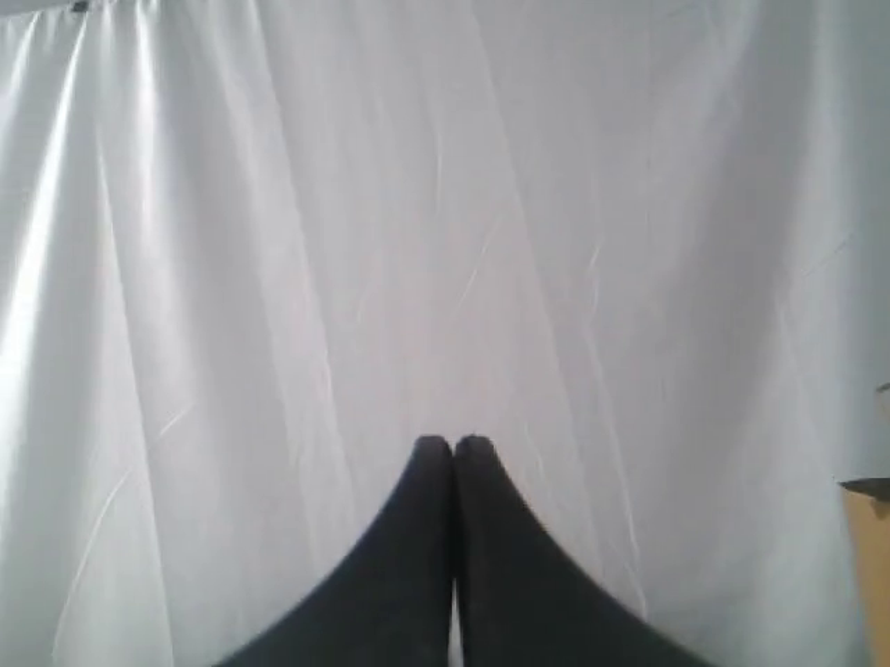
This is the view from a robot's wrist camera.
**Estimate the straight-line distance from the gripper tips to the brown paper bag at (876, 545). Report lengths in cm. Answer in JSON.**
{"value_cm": 43.8}

